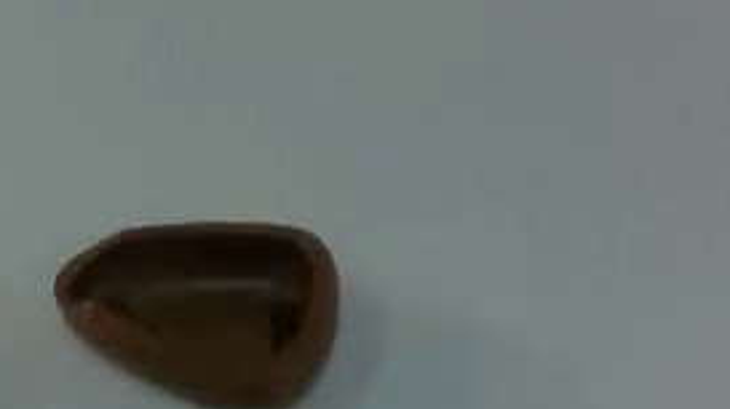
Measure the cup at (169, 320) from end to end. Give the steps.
Real size ≈ 8.9 cm
Opposite edges: (65, 320), (338, 320)
Size in pixels = 338 - 65 = 273 px
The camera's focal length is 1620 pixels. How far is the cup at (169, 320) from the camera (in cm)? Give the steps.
Depth = focal length * real size / size in pixels = 1620 * 8.9 / 273 = 52.8 cm
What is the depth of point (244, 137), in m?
0.62
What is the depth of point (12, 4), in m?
0.69
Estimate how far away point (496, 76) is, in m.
0.64
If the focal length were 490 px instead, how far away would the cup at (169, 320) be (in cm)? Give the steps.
Depth = focal length * real size / size in pixels = 490 * 8.9 / 273 = 16.0 cm
